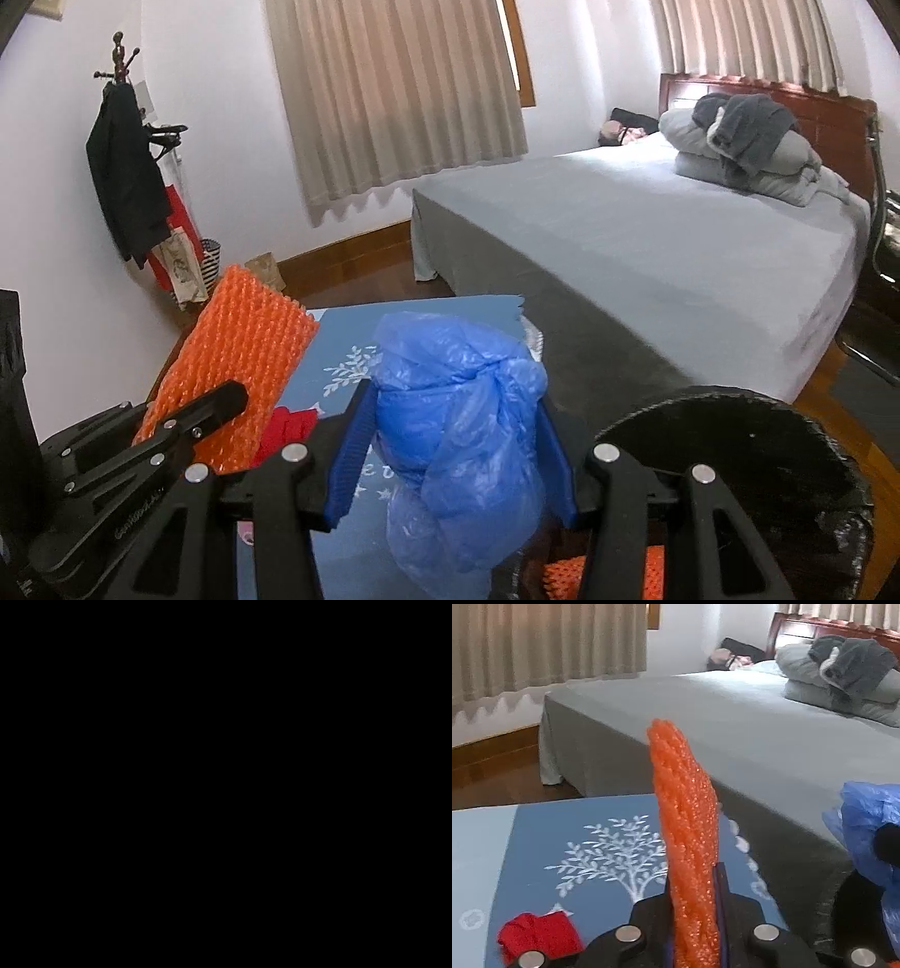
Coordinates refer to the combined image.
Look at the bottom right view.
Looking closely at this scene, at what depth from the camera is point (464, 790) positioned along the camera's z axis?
5.145 ft

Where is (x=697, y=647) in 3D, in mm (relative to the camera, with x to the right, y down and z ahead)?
(183, -1273, 2703)

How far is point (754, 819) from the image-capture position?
67.1 cm

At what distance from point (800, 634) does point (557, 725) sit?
2.096m

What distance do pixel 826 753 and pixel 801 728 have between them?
245mm

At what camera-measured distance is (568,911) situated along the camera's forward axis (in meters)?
0.301

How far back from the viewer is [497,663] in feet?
5.304

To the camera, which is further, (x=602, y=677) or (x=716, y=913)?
(x=602, y=677)

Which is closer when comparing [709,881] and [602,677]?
[709,881]

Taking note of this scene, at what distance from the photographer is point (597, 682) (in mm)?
1637

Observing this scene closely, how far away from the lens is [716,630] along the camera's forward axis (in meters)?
2.754

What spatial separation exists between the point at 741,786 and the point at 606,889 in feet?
1.470

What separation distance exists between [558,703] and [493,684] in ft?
2.108

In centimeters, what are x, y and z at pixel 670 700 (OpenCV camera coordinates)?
(-2.5, -36.3, 131.2)

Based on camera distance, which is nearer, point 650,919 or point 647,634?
point 650,919

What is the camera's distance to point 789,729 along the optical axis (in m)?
1.044

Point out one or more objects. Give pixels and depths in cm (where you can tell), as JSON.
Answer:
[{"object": "grey bed", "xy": [747, 729], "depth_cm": 101.1}, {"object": "orange foam net sleeve", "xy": [690, 883]}, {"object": "red crumpled scrap", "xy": [538, 935], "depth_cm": 24.5}]

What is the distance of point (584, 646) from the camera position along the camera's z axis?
1942 millimetres
